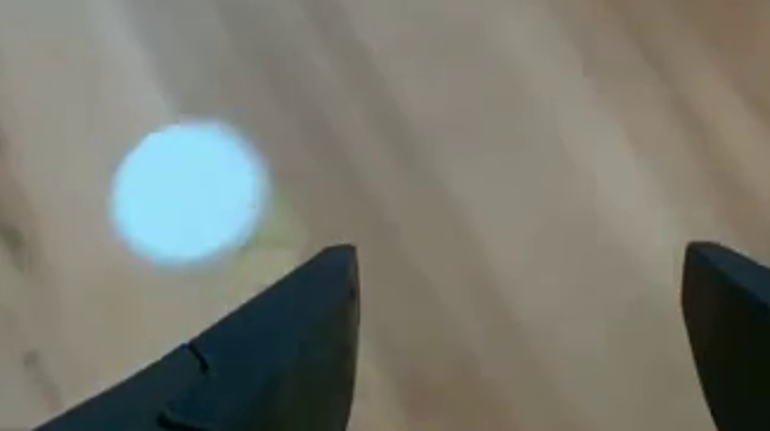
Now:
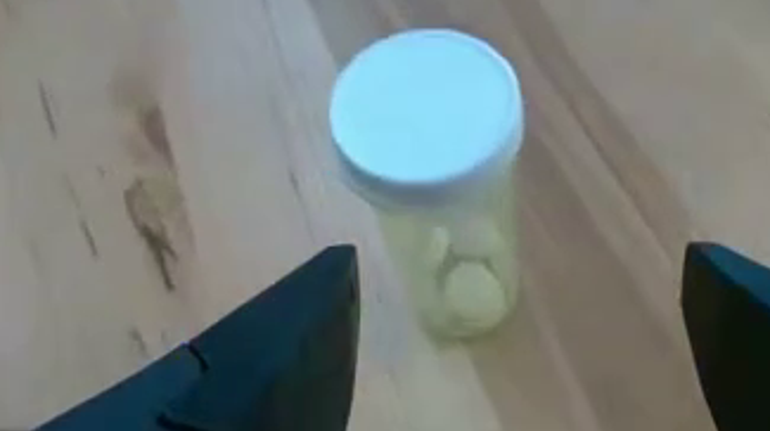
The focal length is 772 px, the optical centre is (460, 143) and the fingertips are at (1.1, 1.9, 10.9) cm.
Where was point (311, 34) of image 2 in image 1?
[117, 19]
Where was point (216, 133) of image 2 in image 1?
[44, 127]
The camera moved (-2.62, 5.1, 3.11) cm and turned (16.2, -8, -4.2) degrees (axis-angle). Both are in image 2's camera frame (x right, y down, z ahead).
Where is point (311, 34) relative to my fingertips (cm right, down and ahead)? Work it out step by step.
Match in image 1: (117, 19)
Lens distortion: small
Corrected for the turn = (117, 19) rotated by (-16.2, 8, 4.2) degrees = (244, 220)
Disparity in y = 220 - 34 = 186 px
Pixels from centre = 220 - 143 = 77 px
Depth = (focal length * move down - pixels from centre * move ahead) / disparity = (772 * 5.1 - 77 * 3.11) / 186 = (3937.2 - 239.47) / 186 = 3697.73 / 186 = 19.9 cm
Right of the camera = (x - centre x) * depth / focal length = (311 - 460) * 19.9 / 772 = -3.8 cm
Down from the camera = (y - centre y) * depth / focal length = (34 - 143) * 19.9 / 772 = -2.8 cm
Offset = (right, down, depth) - fingertips = (-3.8, -2.8, 19.9) - (1.1, 1.9, 10.9) = (-4.9, -4.7, 9.0) cm
If I closed now, would that point be between the fingertips? no
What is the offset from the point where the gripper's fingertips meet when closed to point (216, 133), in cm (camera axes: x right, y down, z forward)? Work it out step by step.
Match in image 1: (44, 127)
Lens distortion: small
Corrected for the turn = (44, 127) rotated by (-16.2, 8, 4.2) degrees = (159, 318)
Disparity in y = 318 - 133 = 185 px
Pixels from centre = 318 - 143 = 175 px
Depth = (focal length * move down - pixels from centre * move ahead) / disparity = (772 * 5.1 - 175 * 3.11) / 185 = (3937.2 - 544.25) / 185 = 3392.95 / 185 = 18.3 cm
Right of the camera = (x - centre x) * depth / focal length = (216 - 460) * 18.3 / 772 = -5.8 cm
Down from the camera = (y - centre y) * depth / focal length = (133 - 143) * 18.3 / 772 = -0.2 cm
Offset = (right, down, depth) - fingertips = (-5.8, -0.2, 18.3) - (1.1, 1.9, 10.9) = (-6.9, -2.1, 7.4) cm
If I closed now, would that point be between the fingertips? no
